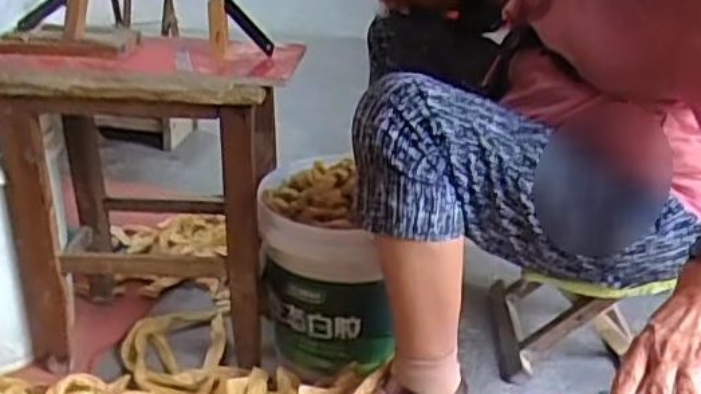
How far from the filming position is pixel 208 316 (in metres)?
1.265

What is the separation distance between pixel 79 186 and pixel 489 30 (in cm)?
69.2

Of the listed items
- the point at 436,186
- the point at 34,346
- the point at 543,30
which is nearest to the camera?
the point at 436,186

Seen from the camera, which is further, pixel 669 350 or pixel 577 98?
pixel 577 98

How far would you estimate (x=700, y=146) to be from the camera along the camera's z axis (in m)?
0.922

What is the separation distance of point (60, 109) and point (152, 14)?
1.301 m

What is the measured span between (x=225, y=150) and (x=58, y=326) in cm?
36.4

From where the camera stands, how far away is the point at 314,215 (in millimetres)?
1024

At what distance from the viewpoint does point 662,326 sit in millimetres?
648

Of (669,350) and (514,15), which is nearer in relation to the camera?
(669,350)

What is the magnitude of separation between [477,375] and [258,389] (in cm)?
31.7

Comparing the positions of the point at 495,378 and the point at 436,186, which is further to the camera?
the point at 495,378

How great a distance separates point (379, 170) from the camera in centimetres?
84.4

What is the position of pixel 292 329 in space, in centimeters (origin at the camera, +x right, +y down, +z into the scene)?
(-7.9, 18.2, 109.3)

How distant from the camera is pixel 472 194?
88.8 centimetres

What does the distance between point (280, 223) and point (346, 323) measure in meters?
0.167

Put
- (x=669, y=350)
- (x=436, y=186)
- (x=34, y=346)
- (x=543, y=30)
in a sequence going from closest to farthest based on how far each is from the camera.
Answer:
(x=669, y=350), (x=436, y=186), (x=543, y=30), (x=34, y=346)

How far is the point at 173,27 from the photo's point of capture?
7.679ft

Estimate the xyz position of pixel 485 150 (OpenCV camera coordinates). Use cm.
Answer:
(15.0, -5.1, 87.2)

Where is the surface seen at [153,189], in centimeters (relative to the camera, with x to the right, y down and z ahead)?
(-40.3, -1.5, 163.1)

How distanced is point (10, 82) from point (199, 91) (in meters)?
0.226

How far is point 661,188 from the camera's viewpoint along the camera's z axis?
0.939m

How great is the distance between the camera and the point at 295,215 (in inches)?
40.52
